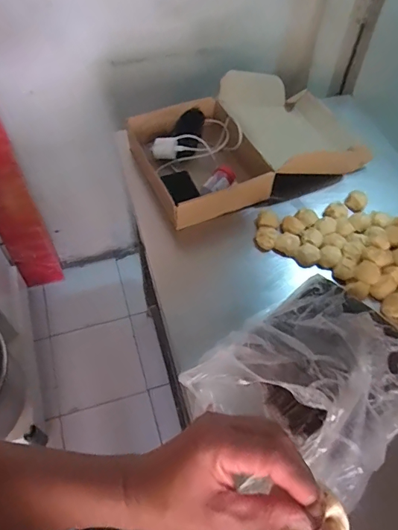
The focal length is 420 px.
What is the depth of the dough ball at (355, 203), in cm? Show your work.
Opposite edges: (344, 201), (367, 201)
Real span ≈ 4.7 cm
Span in pixels = 367 - 344 = 23 px
Distance = focal length × real span / span in pixels = 420 × 4.7 / 23 = 85.8 cm
